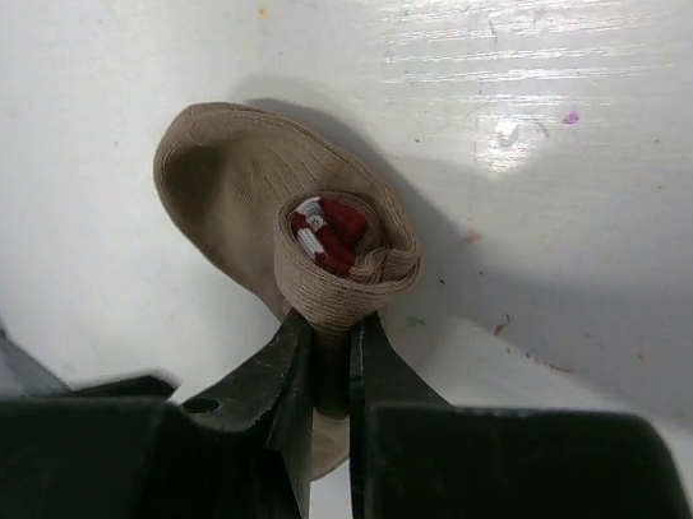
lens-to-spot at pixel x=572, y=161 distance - 11 centimetres
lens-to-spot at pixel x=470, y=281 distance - 14 centimetres
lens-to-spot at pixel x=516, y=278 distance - 13 centimetres
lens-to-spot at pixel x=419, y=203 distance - 14 centimetres
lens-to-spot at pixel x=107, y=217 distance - 28 centimetres
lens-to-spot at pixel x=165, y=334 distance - 30 centimetres
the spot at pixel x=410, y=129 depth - 14 centimetres
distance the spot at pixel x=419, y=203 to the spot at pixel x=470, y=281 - 3 centimetres
